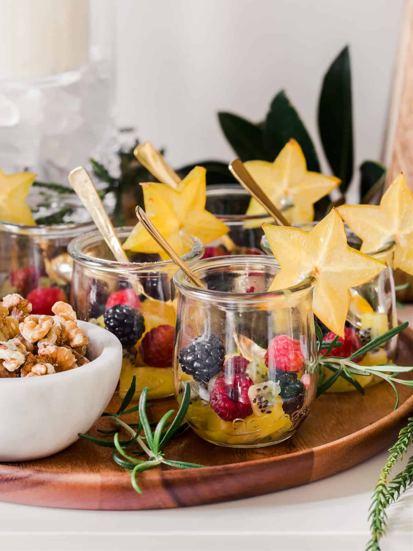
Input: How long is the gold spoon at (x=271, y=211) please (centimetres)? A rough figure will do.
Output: 13 cm
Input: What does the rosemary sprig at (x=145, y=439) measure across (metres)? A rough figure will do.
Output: 0.05 m
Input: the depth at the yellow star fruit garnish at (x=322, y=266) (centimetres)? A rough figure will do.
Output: 53 cm
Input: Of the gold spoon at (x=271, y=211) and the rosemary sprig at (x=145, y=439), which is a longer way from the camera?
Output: The gold spoon
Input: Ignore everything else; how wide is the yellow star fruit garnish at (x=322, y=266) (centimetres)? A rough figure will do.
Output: 6 cm
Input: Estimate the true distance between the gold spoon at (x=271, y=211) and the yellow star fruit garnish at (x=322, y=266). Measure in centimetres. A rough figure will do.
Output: 10 cm
